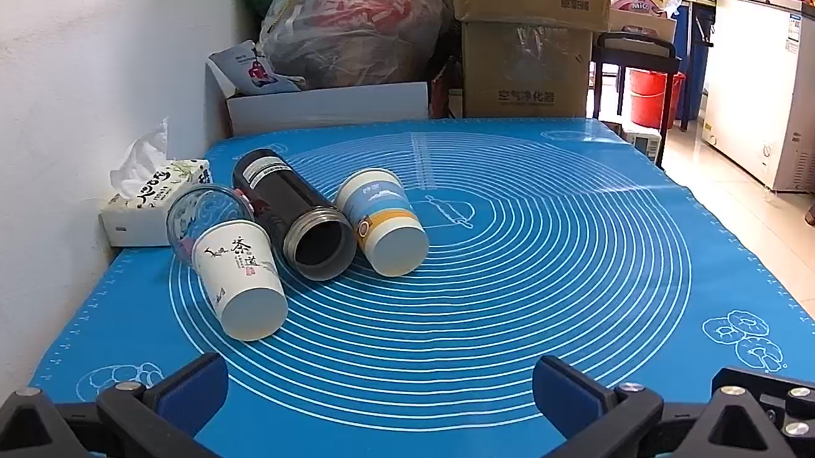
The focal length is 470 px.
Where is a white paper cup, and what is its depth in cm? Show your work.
Pixel: (232, 255)
Opposite edges: (207, 296), (275, 265)
Size in the image = sqrt((275 - 207)^2 + (296 - 265)^2) = 75 px
Actual size ≈ 5.5 cm
Distance from the camera = focal length * actual size / size in the image = 470 * 5.5 / 75 = 34.5 cm
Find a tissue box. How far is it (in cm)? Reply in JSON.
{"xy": [132, 221], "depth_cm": 44.5}
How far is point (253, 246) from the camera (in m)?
0.341
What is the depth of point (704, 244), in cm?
39.6
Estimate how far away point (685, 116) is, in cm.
202.5
